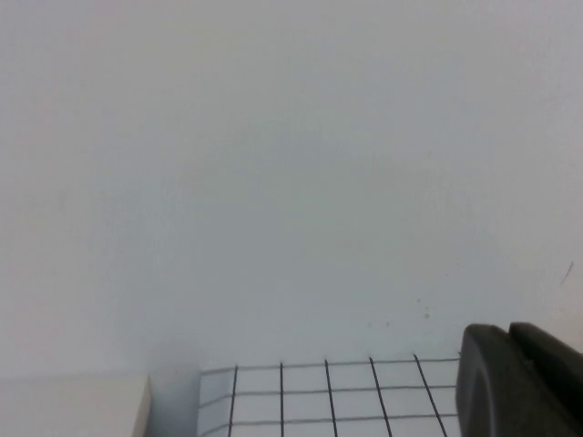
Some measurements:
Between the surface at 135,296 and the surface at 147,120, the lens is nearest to the surface at 147,120.
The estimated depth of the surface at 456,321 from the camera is sixty-three centimetres.
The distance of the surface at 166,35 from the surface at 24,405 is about forty-two centimetres.
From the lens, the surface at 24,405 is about sixty centimetres away.
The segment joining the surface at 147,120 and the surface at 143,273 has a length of seventeen centimetres.
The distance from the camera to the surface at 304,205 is fifty-six centimetres.
